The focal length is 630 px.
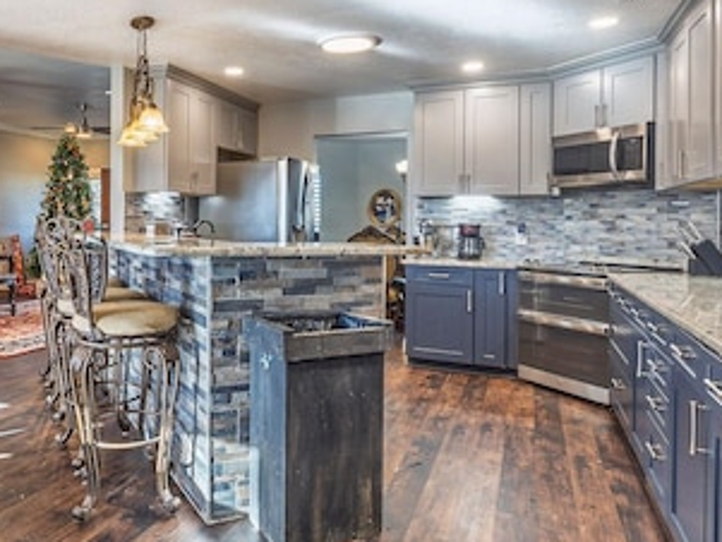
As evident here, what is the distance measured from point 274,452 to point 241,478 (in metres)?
0.36

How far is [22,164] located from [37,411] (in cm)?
696

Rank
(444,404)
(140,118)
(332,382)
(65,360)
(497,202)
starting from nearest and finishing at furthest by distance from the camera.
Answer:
1. (332,382)
2. (65,360)
3. (140,118)
4. (444,404)
5. (497,202)

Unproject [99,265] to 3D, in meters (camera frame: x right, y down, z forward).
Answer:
(-1.10, -0.02, 2.50)

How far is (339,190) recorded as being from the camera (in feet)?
28.2

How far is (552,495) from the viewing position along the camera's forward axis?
118 inches

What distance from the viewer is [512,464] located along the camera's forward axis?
3321 millimetres

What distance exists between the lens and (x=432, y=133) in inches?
223

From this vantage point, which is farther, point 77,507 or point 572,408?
point 572,408

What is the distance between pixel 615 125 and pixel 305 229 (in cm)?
259

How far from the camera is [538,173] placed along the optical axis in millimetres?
5382

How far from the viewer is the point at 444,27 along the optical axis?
13.3 feet

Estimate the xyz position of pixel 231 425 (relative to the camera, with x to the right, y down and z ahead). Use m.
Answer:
(-0.53, 0.60, 2.51)

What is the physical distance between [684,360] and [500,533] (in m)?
0.90

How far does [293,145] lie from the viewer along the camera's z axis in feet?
21.2

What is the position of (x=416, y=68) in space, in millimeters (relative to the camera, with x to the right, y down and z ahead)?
(393, -1621, 5111)

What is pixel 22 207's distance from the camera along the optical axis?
909 cm

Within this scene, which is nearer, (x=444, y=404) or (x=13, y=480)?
(x=13, y=480)

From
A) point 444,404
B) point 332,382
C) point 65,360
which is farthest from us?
point 444,404

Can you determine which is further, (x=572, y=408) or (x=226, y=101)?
(x=226, y=101)

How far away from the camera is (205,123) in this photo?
5357 mm

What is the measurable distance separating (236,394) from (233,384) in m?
0.04

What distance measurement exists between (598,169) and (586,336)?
3.94ft
